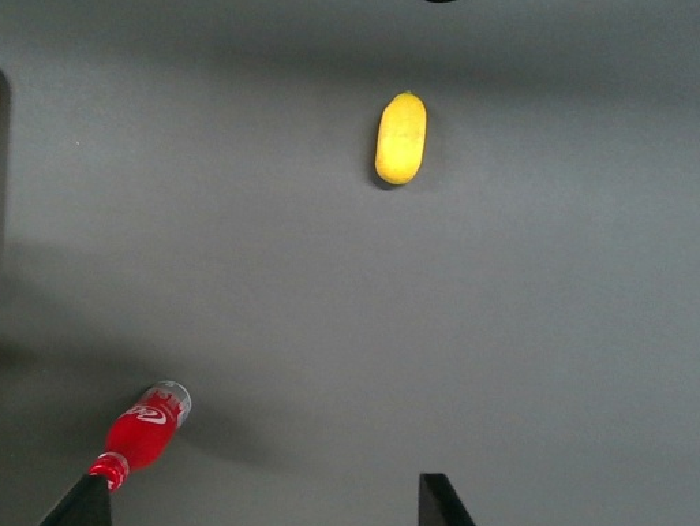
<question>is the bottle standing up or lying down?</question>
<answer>It's lying on its side.</answer>
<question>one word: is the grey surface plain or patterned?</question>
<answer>plain</answer>
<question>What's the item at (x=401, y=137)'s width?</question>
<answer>~4.9cm</answer>
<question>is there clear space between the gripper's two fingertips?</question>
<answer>Yes, they're apart.</answer>
